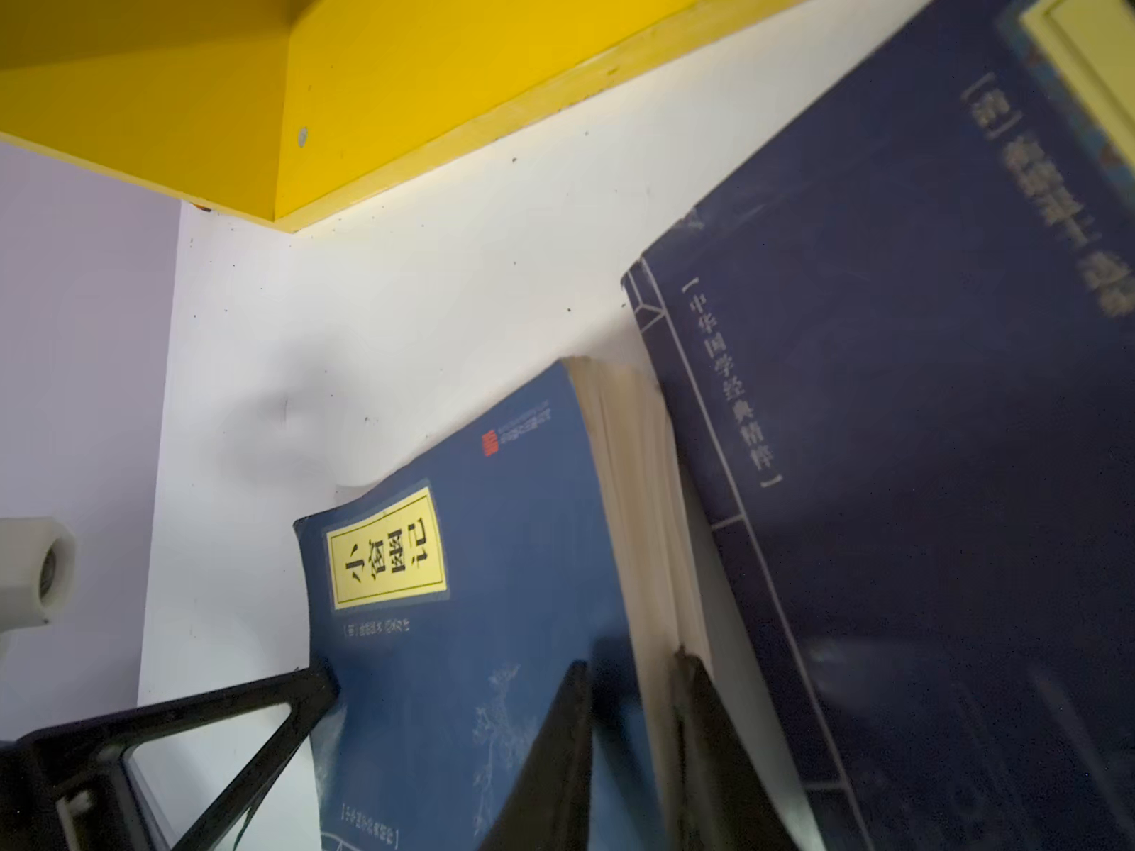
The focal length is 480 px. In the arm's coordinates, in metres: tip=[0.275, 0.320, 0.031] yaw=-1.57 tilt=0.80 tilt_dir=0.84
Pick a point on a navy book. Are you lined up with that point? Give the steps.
Navy book: at (999, 427)
Spot straight below the gripper: (631, 687)
Offset right in the image: about 0.059 m
Offset up in the image: about 0.048 m
Image right, in the arm's axes = (cos(yaw), sin(yaw)) = (cos(-1.57), sin(-1.57)) = (0.001, -1.000)
Image up, in the arm's axes = (-sin(yaw), cos(yaw)) = (1.000, 0.001)
Move = offset right * image right + offset up * image up = 0.059 * (0.001, -1.000) + 0.048 * (1.000, 0.001) = (0.048, -0.059) m
Target = tip + move = (0.275, 0.320) + (0.048, -0.059) = (0.323, 0.261) m
Distance to move = sqrt(0.048^2 + (-0.059)^2) = 0.076 m
Lined up (within 0.02 m)? 0.076 >= 0.02, so no
